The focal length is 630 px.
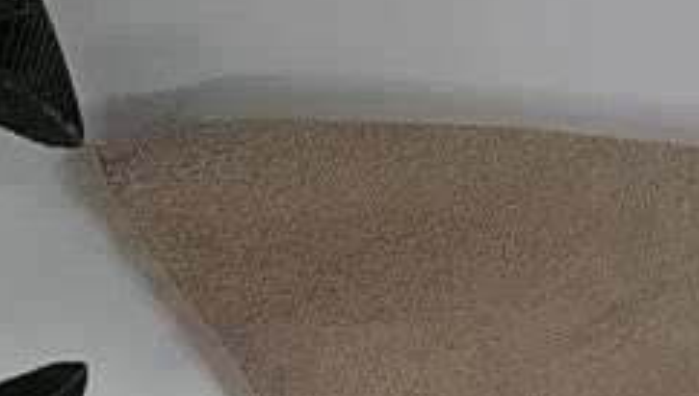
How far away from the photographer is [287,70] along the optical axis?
22.3 centimetres

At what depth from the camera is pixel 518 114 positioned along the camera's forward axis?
252mm

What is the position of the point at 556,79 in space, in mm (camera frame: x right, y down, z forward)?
(80, -45, 253)

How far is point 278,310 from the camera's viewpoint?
23.9 cm

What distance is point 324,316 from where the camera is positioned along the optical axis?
0.244 m

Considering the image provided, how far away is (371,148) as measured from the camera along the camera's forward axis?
0.758ft

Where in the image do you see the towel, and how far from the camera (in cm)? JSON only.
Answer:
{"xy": [501, 325], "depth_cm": 26.5}

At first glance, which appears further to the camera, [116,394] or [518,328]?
[518,328]

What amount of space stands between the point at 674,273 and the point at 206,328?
0.663 ft

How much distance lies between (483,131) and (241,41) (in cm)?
9.6

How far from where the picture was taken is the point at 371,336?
251 mm

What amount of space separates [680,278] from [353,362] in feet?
0.492

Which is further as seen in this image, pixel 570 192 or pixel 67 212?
pixel 570 192

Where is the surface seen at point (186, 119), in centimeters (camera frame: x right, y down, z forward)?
(-5.7, -2.7, 21.7)

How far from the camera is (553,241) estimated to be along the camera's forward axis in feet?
0.850

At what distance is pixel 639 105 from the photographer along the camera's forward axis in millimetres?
266

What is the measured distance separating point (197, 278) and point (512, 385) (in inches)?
5.77

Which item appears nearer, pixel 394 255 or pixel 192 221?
pixel 192 221
